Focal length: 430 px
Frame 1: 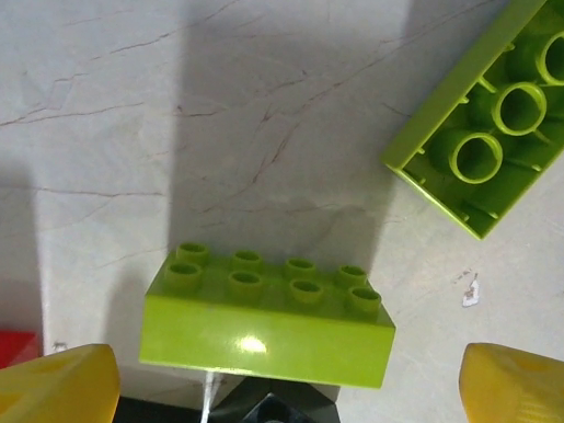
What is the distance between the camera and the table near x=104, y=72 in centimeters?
11.9
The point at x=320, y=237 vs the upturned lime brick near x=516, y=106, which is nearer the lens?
upturned lime brick near x=516, y=106
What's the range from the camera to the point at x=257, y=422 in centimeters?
12.9
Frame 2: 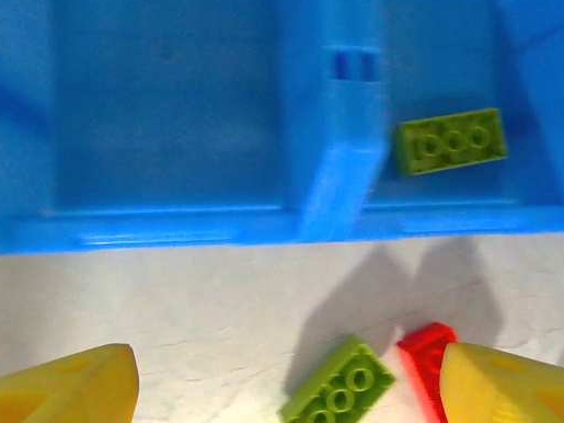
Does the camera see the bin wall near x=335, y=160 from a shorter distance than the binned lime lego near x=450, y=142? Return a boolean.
True
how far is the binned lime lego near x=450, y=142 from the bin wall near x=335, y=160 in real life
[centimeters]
13.4
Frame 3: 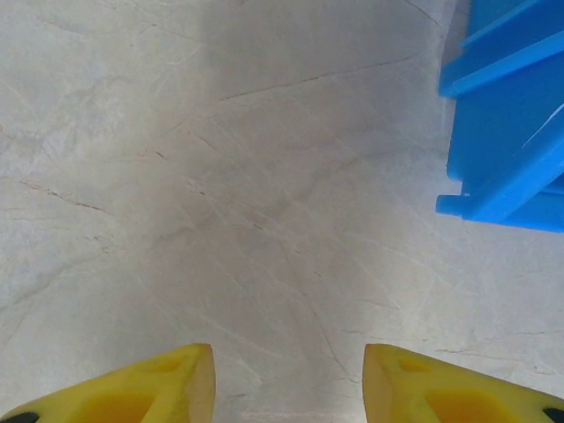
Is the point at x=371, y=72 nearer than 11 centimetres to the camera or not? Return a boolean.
False
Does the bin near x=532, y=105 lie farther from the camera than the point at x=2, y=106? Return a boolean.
False
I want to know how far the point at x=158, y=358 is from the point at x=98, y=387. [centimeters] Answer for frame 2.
18.4
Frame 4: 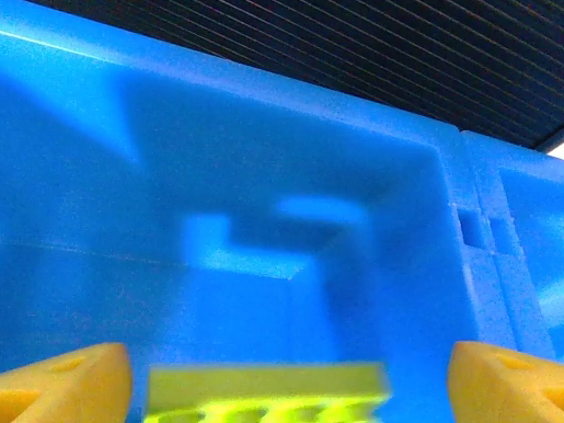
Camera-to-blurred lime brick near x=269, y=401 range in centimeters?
9.1
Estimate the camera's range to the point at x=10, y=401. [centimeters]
7.1
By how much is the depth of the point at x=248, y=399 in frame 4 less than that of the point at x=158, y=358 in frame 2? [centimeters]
16.0
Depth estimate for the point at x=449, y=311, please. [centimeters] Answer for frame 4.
10.7
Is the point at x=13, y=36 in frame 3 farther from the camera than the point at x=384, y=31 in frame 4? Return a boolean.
True
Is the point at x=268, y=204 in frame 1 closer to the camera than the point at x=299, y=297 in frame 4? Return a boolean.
True
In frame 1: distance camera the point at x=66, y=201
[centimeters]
12.8
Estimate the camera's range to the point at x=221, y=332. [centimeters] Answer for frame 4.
18.3
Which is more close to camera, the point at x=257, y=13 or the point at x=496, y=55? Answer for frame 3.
point at x=496, y=55
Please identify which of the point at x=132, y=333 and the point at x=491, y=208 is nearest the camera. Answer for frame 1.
point at x=491, y=208
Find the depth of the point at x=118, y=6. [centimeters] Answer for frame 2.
24.9
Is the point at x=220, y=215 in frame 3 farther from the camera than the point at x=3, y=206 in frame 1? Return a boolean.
True
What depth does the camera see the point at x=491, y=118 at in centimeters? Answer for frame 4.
17.8
